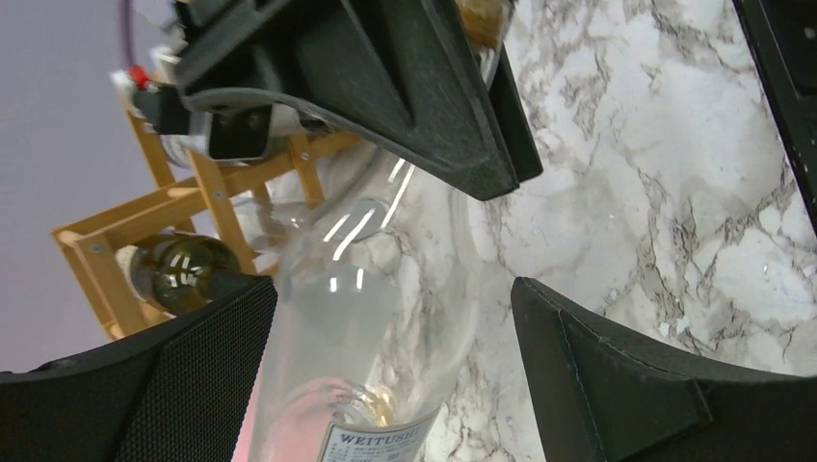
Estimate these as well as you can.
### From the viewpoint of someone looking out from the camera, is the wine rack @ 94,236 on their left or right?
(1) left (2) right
1

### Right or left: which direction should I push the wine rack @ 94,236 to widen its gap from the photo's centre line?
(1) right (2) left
2

